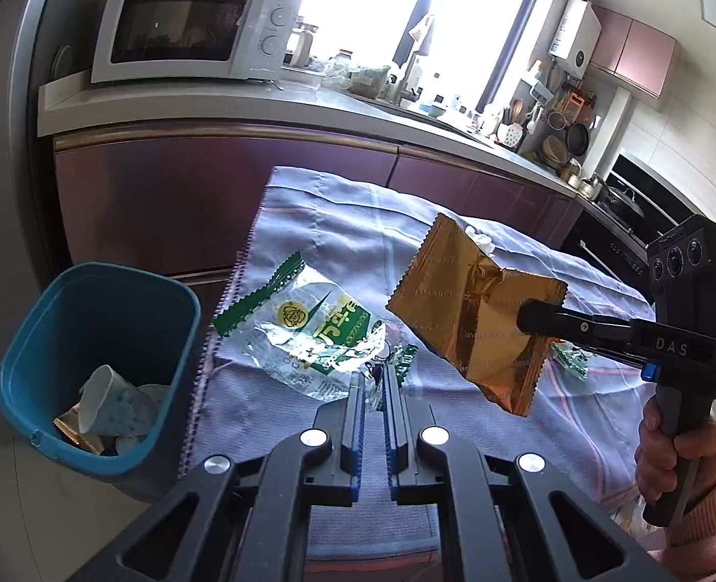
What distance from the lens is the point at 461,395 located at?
208 millimetres

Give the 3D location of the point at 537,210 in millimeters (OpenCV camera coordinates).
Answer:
(835, -382, 1267)

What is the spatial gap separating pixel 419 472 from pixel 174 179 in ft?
1.864

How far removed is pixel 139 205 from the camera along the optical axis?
44.6 cm

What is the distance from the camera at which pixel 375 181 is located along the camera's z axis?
0.702m

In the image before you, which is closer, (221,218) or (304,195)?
(304,195)

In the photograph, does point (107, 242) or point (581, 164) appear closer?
point (107, 242)

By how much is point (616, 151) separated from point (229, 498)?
2.488m

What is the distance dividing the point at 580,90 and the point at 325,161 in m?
2.164

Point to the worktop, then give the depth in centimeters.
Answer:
[317,222], 31.0 centimeters

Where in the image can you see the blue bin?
(98, 365)

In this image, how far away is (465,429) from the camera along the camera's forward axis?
0.611 feet

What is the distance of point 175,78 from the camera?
484 mm

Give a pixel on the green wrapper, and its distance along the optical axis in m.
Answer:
[311, 339], 0.127 m

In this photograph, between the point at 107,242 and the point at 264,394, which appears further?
the point at 107,242

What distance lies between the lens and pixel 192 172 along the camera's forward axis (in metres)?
0.467

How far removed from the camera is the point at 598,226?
4.367 ft

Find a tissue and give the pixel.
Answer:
(473,239)

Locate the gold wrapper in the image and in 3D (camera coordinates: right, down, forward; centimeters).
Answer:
(474, 314), at (6.5, 1.3, 16.5)

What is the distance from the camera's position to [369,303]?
249 millimetres

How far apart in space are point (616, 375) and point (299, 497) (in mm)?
428

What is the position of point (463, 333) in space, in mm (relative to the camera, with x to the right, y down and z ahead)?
(57, 23, 163)
